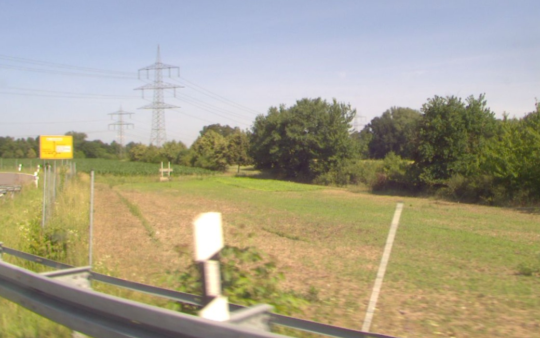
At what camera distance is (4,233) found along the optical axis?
44.4 feet

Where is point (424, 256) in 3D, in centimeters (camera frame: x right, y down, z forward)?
(393, 213, 1266)

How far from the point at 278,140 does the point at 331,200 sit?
2539 centimetres

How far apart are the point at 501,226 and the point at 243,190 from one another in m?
29.5

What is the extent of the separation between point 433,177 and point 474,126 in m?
4.59

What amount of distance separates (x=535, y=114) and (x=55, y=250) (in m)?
28.3

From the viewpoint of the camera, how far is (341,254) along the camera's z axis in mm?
13223

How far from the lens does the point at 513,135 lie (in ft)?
96.0

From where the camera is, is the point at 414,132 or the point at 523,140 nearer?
the point at 523,140

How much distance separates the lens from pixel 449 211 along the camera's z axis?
81.7 ft

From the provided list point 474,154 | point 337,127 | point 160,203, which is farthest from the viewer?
point 337,127

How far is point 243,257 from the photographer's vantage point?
13.6 meters

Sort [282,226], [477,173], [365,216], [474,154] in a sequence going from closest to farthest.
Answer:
1. [282,226]
2. [365,216]
3. [477,173]
4. [474,154]

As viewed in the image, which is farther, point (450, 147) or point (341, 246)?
point (450, 147)

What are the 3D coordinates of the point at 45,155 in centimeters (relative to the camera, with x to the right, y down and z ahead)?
(-2649, -163, 6352)

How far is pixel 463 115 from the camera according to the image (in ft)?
120

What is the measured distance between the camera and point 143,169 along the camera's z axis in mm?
76040

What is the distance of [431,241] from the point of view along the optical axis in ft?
50.0

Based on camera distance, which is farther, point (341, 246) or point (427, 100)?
point (427, 100)

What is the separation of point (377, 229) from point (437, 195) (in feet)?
61.7

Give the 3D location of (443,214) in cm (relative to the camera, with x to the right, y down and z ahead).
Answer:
(818, 206, 2345)

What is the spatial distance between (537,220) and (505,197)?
769 centimetres

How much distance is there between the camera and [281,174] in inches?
2375
